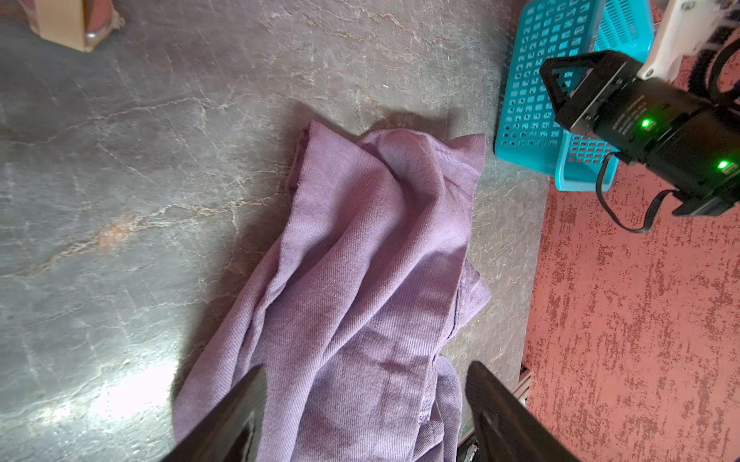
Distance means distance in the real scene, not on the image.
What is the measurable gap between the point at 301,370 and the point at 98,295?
0.393 ft

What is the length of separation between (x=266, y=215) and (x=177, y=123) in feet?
0.247

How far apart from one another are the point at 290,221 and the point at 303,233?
11 millimetres

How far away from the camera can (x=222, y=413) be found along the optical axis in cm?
7.1

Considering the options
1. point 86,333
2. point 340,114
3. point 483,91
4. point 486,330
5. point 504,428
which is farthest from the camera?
point 486,330

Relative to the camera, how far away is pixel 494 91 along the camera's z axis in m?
0.387

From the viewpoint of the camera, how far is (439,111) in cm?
31.2

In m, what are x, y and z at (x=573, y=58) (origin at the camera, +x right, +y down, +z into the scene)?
(0.224, -0.173, 0.282)

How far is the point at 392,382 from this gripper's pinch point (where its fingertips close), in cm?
11.2

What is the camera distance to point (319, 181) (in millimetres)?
186

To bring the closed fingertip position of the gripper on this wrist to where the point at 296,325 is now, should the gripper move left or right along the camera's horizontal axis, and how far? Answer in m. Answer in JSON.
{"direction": "left", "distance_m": 0.043}

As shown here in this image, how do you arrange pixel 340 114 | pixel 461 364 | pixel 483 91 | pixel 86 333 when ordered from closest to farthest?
1. pixel 86 333
2. pixel 340 114
3. pixel 483 91
4. pixel 461 364

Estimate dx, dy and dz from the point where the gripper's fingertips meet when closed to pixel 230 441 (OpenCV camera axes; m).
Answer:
(-0.036, 0.003, -0.023)

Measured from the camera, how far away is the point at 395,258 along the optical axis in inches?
7.62

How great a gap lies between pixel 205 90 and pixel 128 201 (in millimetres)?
77

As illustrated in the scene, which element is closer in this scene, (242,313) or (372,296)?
(242,313)

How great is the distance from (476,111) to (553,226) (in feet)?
1.474

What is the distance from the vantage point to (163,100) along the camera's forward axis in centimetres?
15.1

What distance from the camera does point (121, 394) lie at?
0.156 metres

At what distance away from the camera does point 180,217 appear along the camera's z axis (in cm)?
16.4

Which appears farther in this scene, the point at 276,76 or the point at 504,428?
the point at 276,76

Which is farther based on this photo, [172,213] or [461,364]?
[461,364]

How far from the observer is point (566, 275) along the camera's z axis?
62.9 cm

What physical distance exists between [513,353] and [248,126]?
0.671 metres

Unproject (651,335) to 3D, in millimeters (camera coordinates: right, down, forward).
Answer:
(574, 200, 523)

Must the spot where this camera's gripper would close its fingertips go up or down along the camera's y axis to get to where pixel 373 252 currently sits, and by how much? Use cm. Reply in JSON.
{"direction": "up", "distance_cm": 3.5}

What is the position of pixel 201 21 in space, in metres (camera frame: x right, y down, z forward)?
(-0.101, -0.119, 0.158)
